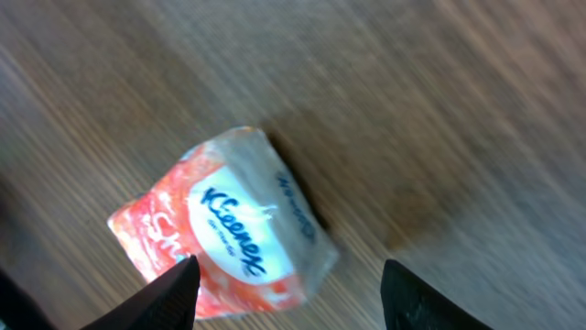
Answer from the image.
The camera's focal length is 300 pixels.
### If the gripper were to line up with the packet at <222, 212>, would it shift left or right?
left

